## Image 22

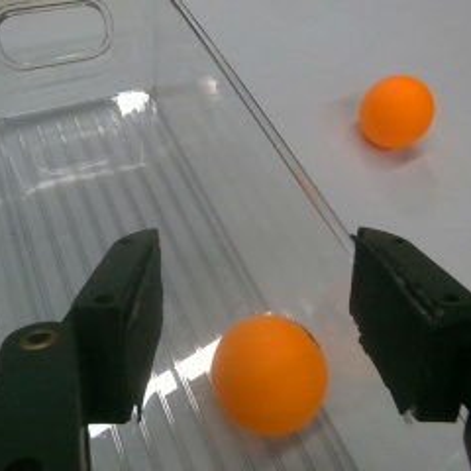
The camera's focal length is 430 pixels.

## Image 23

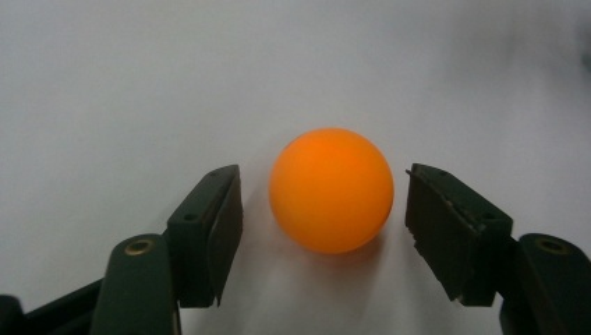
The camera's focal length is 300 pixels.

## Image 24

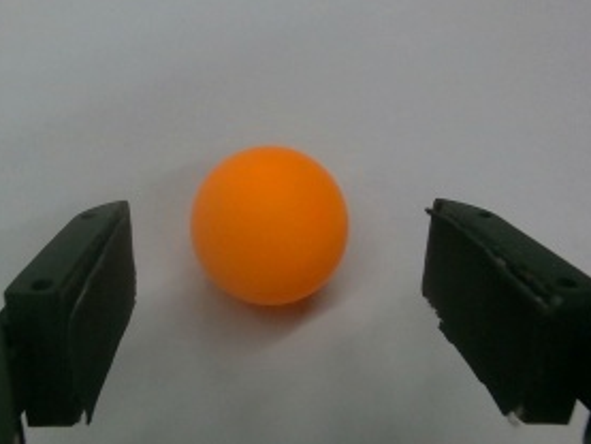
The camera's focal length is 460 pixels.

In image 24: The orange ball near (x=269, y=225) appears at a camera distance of 10.5 cm.
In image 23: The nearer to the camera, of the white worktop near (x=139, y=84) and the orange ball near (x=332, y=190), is the orange ball.
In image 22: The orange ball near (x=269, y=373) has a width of 4.1 cm.
